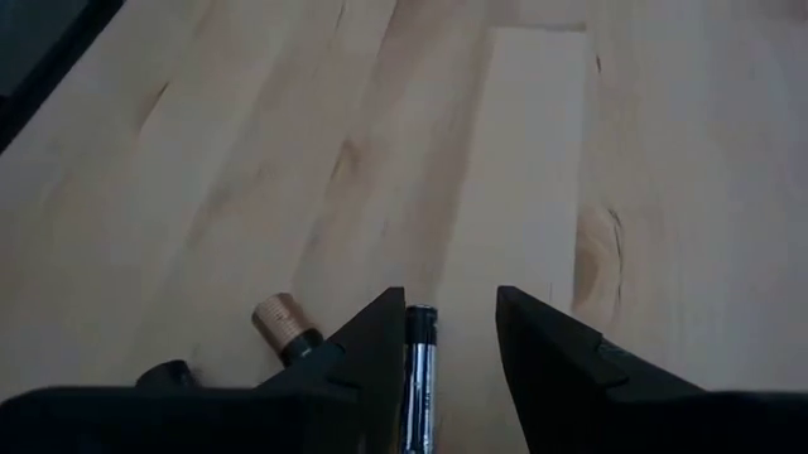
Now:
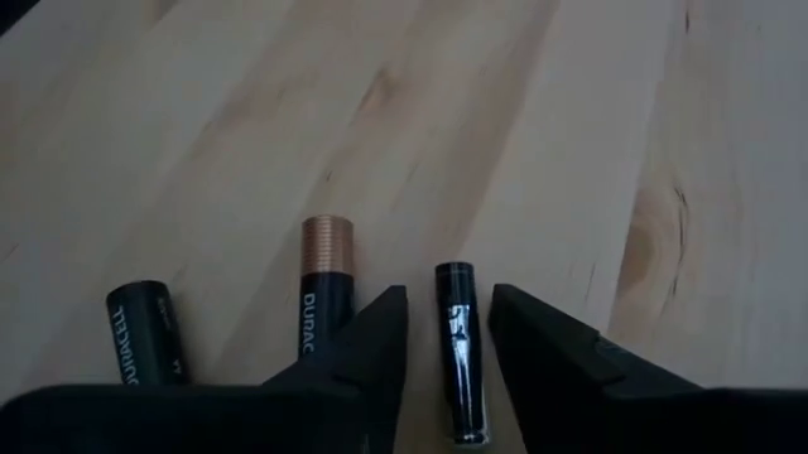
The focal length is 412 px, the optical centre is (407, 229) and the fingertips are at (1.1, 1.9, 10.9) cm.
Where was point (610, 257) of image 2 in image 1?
[564, 277]
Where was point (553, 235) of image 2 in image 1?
[513, 264]
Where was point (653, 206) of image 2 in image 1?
[593, 229]
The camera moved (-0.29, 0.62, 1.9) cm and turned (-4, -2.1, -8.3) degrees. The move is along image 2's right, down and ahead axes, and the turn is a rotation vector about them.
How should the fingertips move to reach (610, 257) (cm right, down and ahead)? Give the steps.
Match in image 1: (564, 277)
Lens distortion: small
Without the rotation = (564, 277) rotated by (4, 2.1, 8.3) degrees = (574, 272)
Shift in x = 574 - 610 = -36 px
Pixels from centre = 574 - 407 = 167 px
Depth = (focal length * move right - pixels from centre * move ahead) / shift = (412 * (-0.29) - 167 * 1.9) / (-36) = (-119.48 - 317.3) / (-36) = -436.78 / (-36) = 12.1 cm
Right of the camera = (x - centre x) * depth / focal length = (610 - 407) * 12.1 / 412 = 6.0 cm
Down from the camera = (y - centre y) * depth / focal length = (257 - 229) * 12.1 / 412 = 0.8 cm
Offset = (right, down, depth) - fingertips = (6.0, 0.8, 12.1) - (1.1, 1.9, 10.9) = (4.9, -1.1, 1.2) cm
Would closing now pinch that exact spot? maybe
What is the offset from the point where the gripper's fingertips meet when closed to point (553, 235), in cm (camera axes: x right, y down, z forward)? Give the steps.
Match in image 1: (513, 264)
Lens distortion: small
Without the rotation = (513, 264) rotated by (4, 2.1, 8.3) degrees = (525, 252)
Shift in x = 525 - 553 = -28 px
Pixels from centre = 525 - 407 = 118 px
Depth = (focal length * move right - pixels from centre * move ahead) / shift = (412 * (-0.29) - 118 * 1.9) / (-28) = (-119.48 - 224.2) / (-28) = -343.68 / (-28) = 12.3 cm
Right of the camera = (x - centre x) * depth / focal length = (553 - 407) * 12.3 / 412 = 4.4 cm
Down from the camera = (y - centre y) * depth / focal length = (235 - 229) * 12.3 / 412 = 0.2 cm
Offset = (right, down, depth) - fingertips = (4.4, 0.2, 12.3) - (1.1, 1.9, 10.9) = (3.3, -1.7, 1.4) cm
Would closing now pinch that exact spot? no
